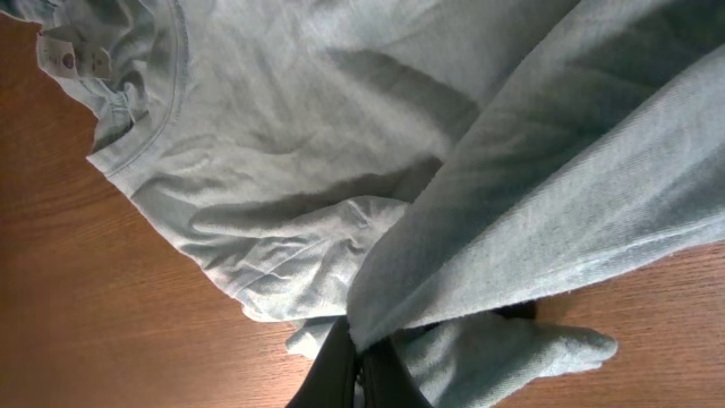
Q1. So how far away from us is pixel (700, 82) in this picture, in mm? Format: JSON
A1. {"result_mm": 121}

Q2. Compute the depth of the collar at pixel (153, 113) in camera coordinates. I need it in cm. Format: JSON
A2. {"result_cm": 21.3}

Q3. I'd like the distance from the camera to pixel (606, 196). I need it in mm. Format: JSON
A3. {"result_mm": 137}

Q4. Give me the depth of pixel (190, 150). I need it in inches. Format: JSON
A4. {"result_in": 8.4}

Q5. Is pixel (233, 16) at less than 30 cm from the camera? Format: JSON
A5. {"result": true}

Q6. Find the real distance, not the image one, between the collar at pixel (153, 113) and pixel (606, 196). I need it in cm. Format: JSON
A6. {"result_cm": 23.3}

